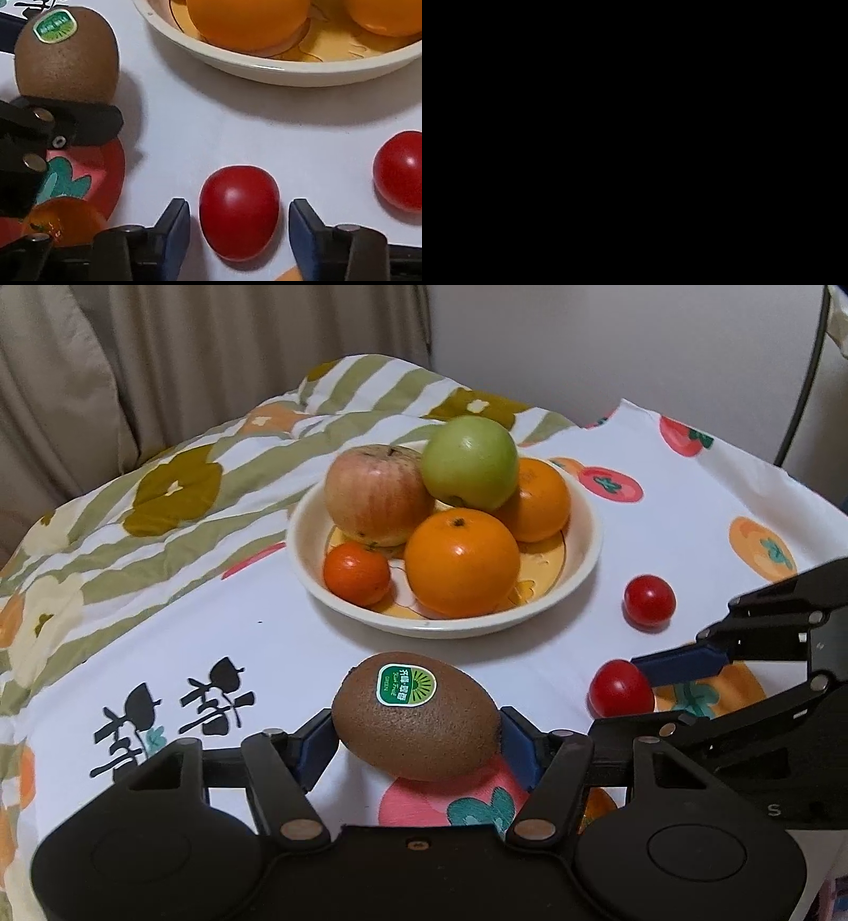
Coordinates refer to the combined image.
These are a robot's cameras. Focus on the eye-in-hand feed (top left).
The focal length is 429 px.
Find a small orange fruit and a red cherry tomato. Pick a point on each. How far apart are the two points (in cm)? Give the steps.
Small orange fruit: at (63, 220), depth ≈ 14.4 cm
Red cherry tomato: at (239, 211), depth ≈ 14.9 cm
Gap across the image ≈ 6.4 cm
Depth gap = 14.9 - 14.4 = 0.5 cm
Total distance = √(gap across the image² + depth gap²) = √(6.4² + 0.5²) = 6.4 cm
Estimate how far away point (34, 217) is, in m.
0.14
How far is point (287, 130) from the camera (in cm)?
19.6
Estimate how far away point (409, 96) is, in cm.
20.1
